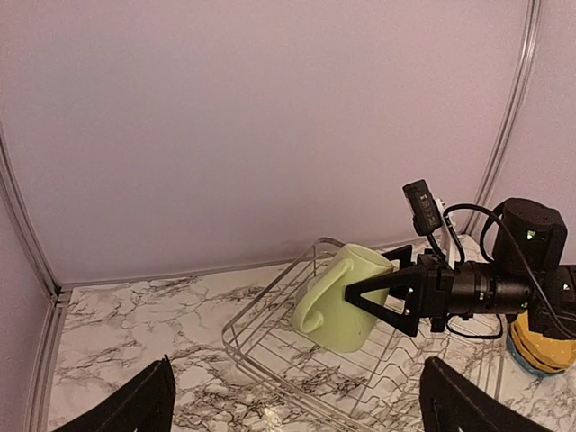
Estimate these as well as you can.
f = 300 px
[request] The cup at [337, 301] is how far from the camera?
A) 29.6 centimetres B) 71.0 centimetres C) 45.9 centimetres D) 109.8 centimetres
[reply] A
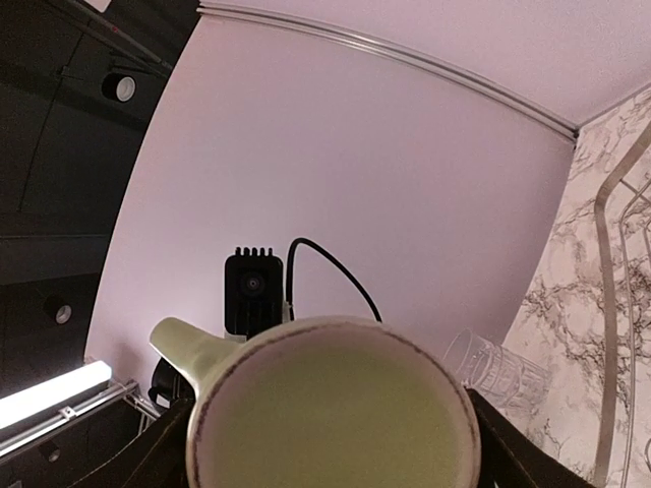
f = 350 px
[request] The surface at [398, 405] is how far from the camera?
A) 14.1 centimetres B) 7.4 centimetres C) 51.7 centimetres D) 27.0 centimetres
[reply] B
